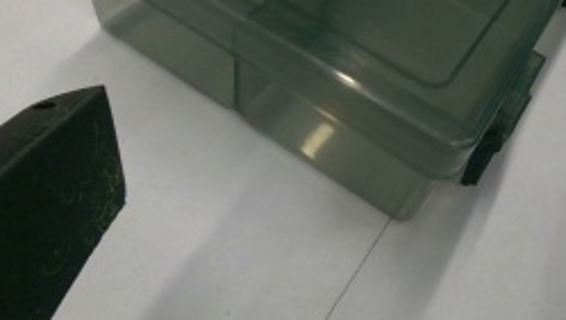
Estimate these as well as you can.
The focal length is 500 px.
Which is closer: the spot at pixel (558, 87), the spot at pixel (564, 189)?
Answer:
The spot at pixel (564, 189)
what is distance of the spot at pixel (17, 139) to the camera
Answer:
0.071 meters
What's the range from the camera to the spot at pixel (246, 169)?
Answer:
0.152 meters
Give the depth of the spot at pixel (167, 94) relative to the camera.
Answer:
0.165 meters
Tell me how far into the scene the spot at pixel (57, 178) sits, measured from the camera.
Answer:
0.075 meters
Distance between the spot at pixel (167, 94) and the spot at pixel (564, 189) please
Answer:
0.136 meters
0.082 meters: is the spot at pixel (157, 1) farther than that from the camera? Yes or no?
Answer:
Yes
